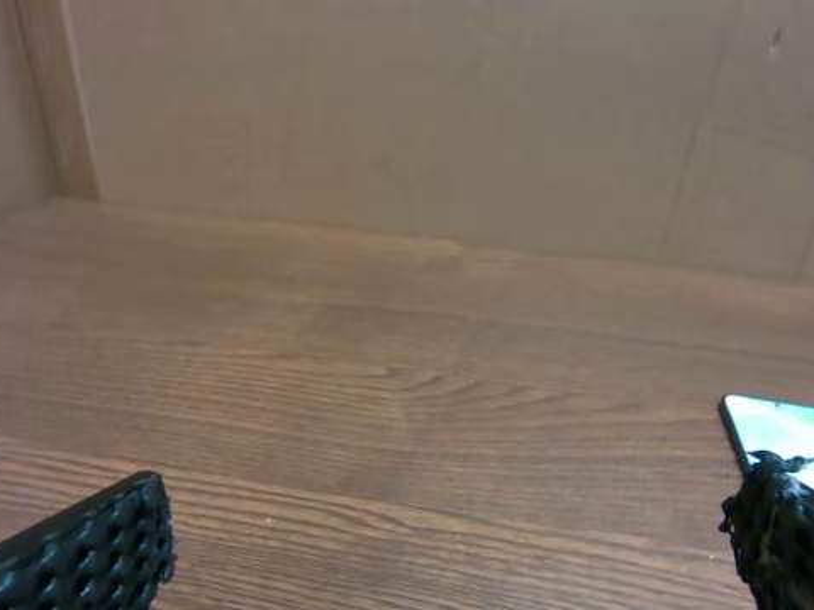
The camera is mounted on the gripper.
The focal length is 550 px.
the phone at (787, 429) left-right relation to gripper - right
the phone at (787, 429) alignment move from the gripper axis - right by 23.3 cm and down by 16.1 cm
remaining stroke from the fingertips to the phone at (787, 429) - 22.0 cm
